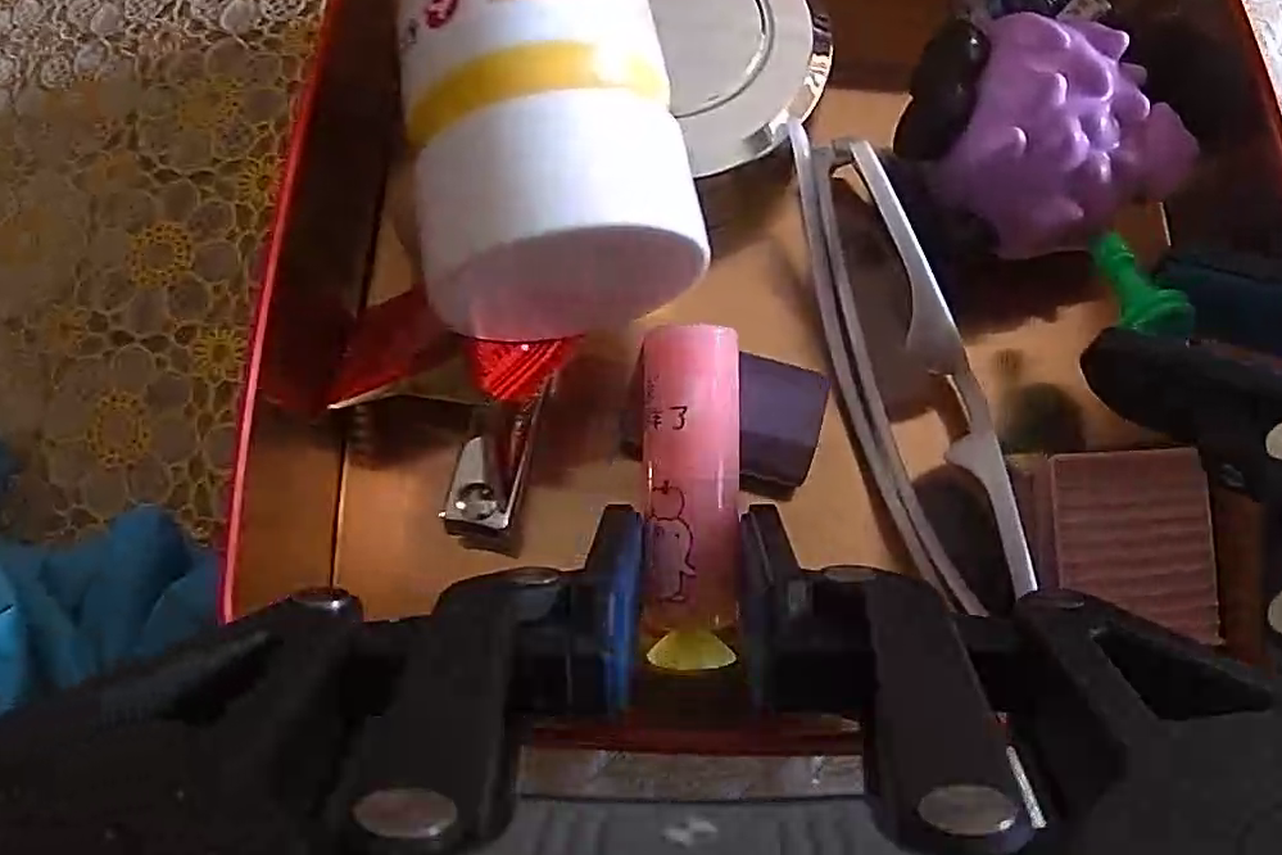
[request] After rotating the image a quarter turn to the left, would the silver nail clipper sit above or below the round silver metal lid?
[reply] Below.
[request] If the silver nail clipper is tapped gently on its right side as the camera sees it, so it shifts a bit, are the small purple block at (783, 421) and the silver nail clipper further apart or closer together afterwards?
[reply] Further apart.
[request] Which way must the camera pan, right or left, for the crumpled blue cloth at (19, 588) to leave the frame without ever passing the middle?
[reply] Right.
